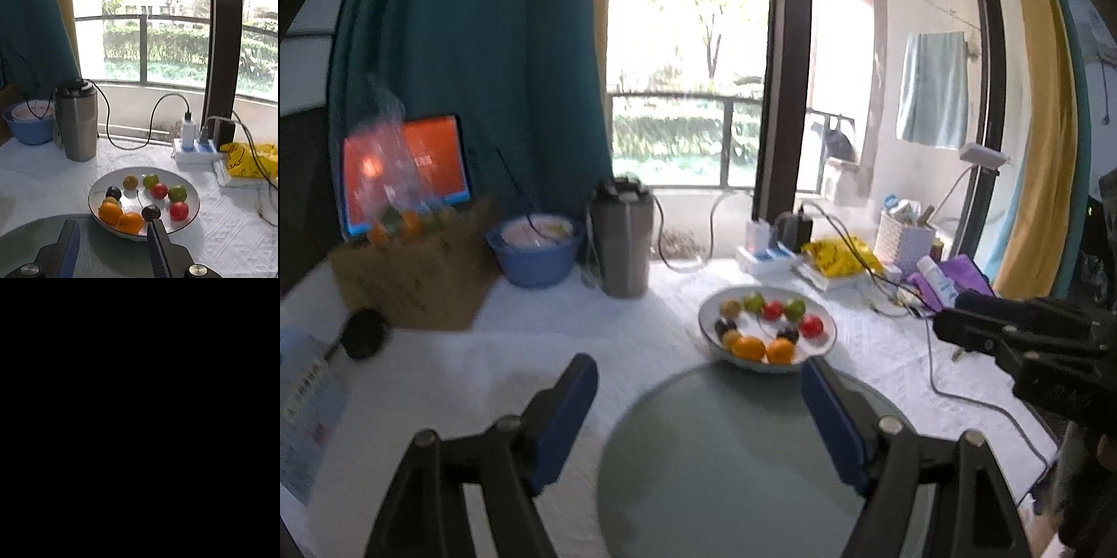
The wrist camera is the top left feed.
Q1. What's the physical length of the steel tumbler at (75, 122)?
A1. 17.9 cm.

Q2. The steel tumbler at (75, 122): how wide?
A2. 8.9 cm.

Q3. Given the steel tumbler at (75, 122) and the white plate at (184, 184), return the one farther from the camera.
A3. The steel tumbler.

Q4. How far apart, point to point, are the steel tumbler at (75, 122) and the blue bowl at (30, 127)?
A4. 13.4 cm.

